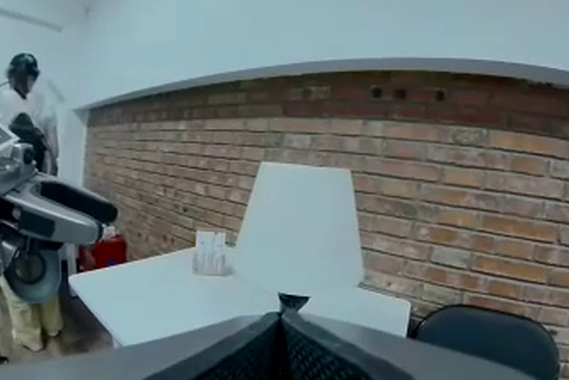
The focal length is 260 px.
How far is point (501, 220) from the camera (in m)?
0.587
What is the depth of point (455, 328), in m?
0.576
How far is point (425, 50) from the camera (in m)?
0.567
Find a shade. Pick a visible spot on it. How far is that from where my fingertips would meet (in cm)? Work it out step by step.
Where the fingertips would meet: at (271, 304), depth ≈ 10.7 cm
Shade: at (298, 246), depth ≈ 34.1 cm
Ahead = object depth - fingertip depth = 34.1 - 10.7 = 23.4 cm
Right of the fingertips ≈ 2.2 cm
Down from the fingertips ≈ 3.2 cm
Straight-line distance = sqrt(ahead^2 + right^2 + down^2) = sqrt(23.4^2 + 2.2^2 + 3.2^2) = 23.7 cm
